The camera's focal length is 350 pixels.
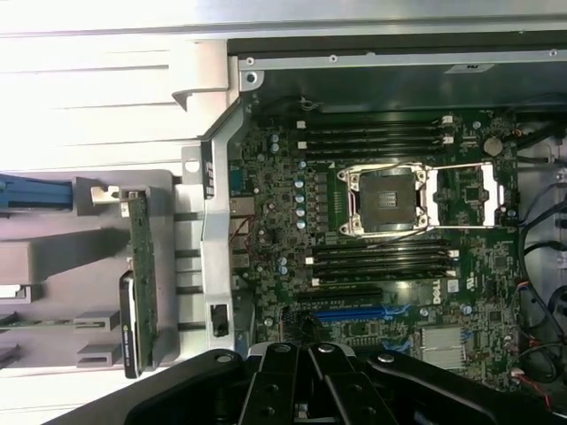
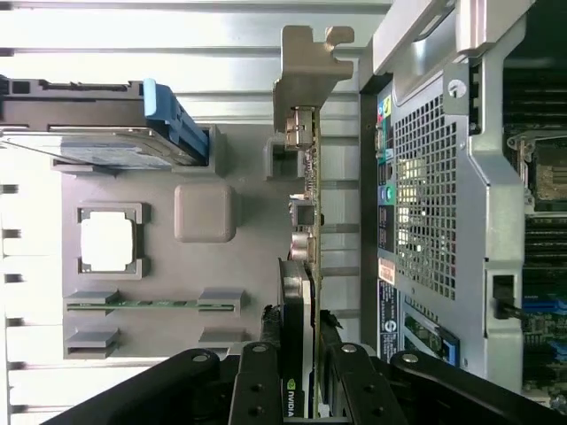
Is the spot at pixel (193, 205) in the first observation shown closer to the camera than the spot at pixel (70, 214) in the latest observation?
No
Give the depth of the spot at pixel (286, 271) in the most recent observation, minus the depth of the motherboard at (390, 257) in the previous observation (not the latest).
-0.21 m
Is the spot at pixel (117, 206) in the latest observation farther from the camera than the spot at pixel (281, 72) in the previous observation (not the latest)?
Yes
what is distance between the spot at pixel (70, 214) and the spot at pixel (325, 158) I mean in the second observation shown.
0.23 m
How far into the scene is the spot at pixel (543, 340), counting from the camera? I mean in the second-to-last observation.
0.37 m
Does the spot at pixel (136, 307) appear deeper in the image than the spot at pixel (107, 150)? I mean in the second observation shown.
Yes
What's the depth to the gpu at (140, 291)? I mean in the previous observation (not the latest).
0.30 m
